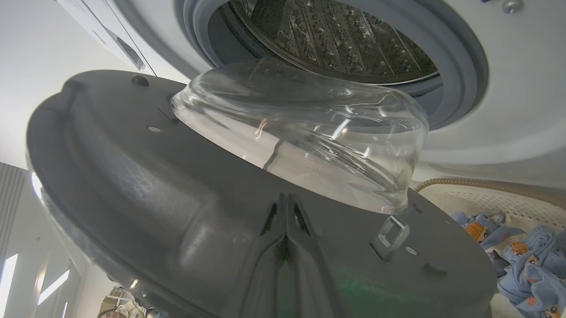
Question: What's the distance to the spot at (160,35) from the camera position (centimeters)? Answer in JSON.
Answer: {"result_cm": 29.7}

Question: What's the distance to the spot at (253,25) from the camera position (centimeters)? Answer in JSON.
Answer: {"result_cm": 37.9}

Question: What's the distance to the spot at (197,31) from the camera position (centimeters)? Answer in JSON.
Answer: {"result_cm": 25.8}

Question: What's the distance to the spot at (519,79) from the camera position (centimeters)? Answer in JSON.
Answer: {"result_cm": 16.6}

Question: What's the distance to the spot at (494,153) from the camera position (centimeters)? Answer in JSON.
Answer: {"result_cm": 30.6}

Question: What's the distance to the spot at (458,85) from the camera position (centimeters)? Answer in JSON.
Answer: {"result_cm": 19.9}

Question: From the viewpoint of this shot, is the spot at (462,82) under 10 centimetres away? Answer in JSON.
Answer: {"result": false}

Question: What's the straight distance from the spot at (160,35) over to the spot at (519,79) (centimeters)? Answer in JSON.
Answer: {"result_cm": 36.8}

